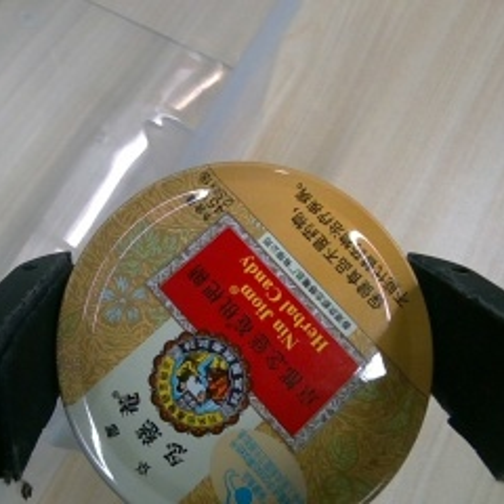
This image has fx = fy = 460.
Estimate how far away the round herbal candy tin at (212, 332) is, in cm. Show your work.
True span ~ 6.6 cm
Edges: (59, 332), (429, 332)
Span in pixels = 429 - 59 = 370 px
Depth = focal length * true span / span in pixels = 460 * 6.6 / 370 = 8.2 cm
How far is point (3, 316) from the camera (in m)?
0.071
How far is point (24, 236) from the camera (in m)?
0.230
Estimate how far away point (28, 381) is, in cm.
7.4
